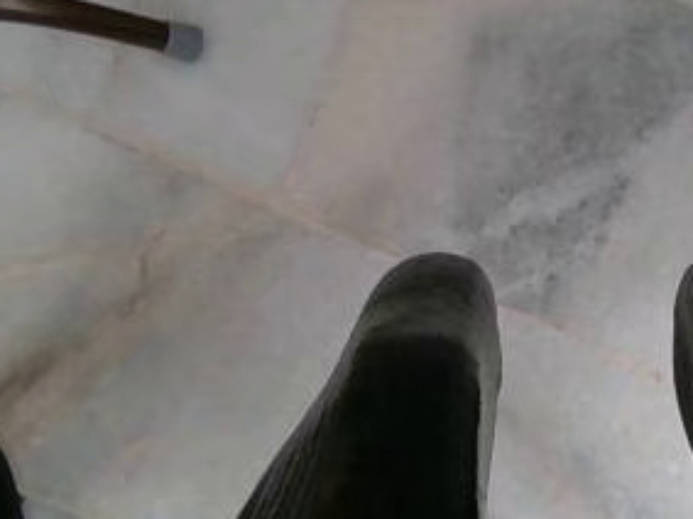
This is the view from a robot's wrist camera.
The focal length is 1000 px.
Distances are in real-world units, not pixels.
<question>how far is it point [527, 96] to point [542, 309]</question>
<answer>149mm</answer>
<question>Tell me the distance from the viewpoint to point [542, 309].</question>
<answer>655mm</answer>
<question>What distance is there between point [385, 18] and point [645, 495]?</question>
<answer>371mm</answer>
